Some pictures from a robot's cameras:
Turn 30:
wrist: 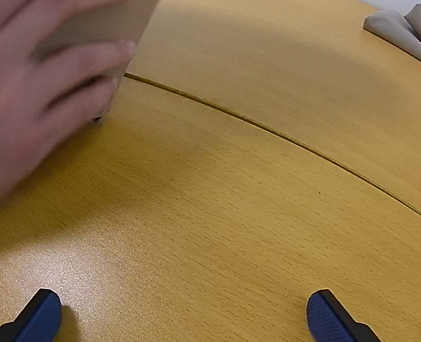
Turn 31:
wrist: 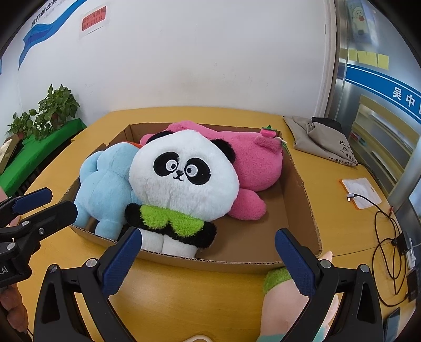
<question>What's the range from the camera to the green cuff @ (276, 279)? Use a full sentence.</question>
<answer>The distance between the camera and the green cuff @ (276, 279) comes out to 0.173 m.</answer>
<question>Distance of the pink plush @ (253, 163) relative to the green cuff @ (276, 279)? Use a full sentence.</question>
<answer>The real-world distance between the green cuff @ (276, 279) and the pink plush @ (253, 163) is approximately 0.198 m.</answer>
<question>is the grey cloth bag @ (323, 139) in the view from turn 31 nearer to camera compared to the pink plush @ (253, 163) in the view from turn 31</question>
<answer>no</answer>
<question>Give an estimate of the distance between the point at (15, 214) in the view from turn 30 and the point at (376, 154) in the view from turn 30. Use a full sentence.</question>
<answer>The distance separating the point at (15, 214) in the view from turn 30 and the point at (376, 154) in the view from turn 30 is roughly 0.241 m.</answer>
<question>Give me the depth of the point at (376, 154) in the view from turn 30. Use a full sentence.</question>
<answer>Relative to the camera, the point at (376, 154) in the view from turn 30 sits at a depth of 0.194 m.</answer>
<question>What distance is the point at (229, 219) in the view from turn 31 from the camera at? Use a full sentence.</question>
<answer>The point at (229, 219) in the view from turn 31 is at a depth of 0.298 m.</answer>
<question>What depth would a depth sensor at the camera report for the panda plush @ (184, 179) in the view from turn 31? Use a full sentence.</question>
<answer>Along the camera's viewing axis, the panda plush @ (184, 179) in the view from turn 31 is 0.201 m out.</answer>
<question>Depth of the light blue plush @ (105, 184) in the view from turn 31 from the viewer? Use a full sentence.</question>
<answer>The distance from the camera to the light blue plush @ (105, 184) in the view from turn 31 is 0.243 m.</answer>
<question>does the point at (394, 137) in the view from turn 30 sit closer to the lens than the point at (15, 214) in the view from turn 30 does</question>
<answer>no</answer>
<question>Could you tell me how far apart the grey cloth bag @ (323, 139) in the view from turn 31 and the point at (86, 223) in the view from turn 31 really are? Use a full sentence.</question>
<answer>A straight line from the grey cloth bag @ (323, 139) in the view from turn 31 to the point at (86, 223) in the view from turn 31 would be 0.753 m long.</answer>
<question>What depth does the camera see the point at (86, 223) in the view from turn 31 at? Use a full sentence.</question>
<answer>The distance between the camera and the point at (86, 223) in the view from turn 31 comes out to 0.221 m.</answer>
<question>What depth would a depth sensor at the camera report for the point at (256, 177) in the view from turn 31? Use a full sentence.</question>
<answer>The camera sees the point at (256, 177) in the view from turn 31 at a depth of 0.291 m.</answer>
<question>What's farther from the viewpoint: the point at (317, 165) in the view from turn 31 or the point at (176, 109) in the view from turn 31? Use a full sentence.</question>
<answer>Of the point at (317, 165) in the view from turn 31 and the point at (176, 109) in the view from turn 31, the one sitting further away is the point at (176, 109) in the view from turn 31.</answer>
